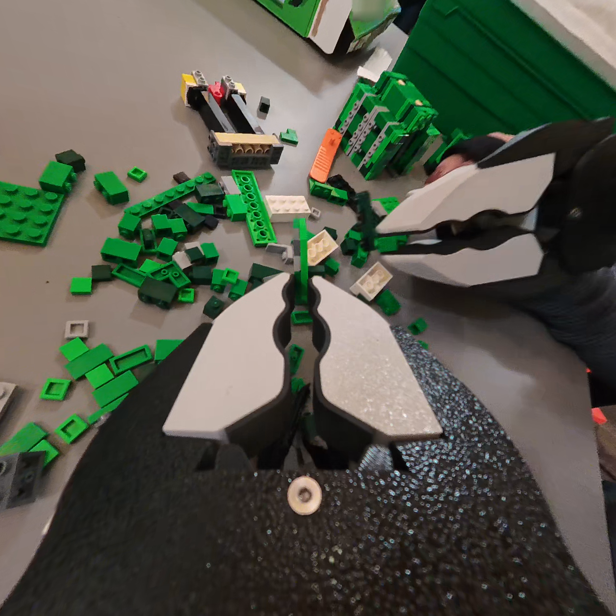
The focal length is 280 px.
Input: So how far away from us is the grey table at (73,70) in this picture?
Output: Its depth is about 184 millimetres.
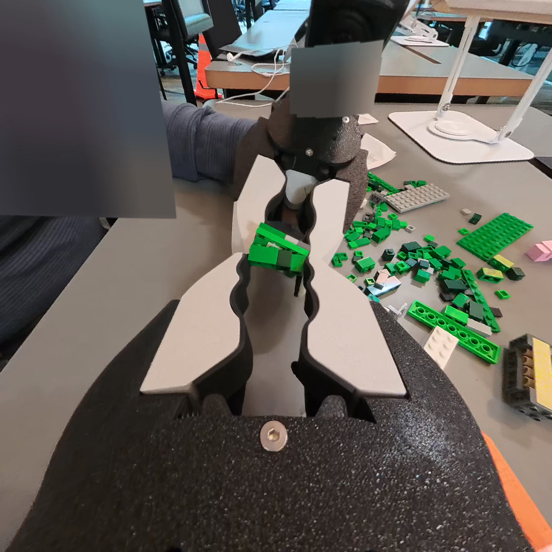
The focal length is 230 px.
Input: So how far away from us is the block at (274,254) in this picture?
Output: Its depth is about 128 millimetres.
